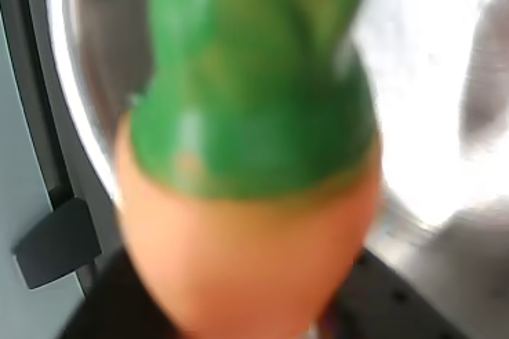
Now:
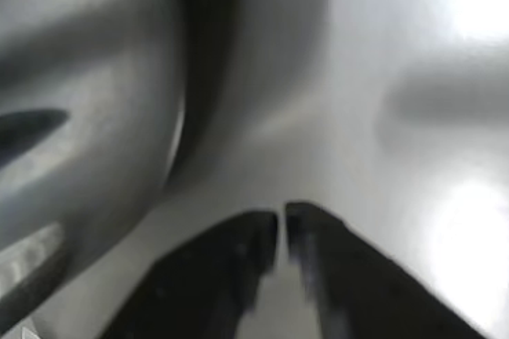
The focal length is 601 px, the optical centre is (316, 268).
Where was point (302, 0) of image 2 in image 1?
out of view
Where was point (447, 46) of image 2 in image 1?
out of view
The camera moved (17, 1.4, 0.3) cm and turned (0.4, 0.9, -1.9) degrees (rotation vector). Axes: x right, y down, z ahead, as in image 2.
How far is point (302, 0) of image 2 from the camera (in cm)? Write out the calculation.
Match in image 1: out of view, so can't triangulate
Depth: about 13.7 cm
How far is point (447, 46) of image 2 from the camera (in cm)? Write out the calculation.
Match in image 1: out of view, so can't triangulate
Depth: about 12.4 cm
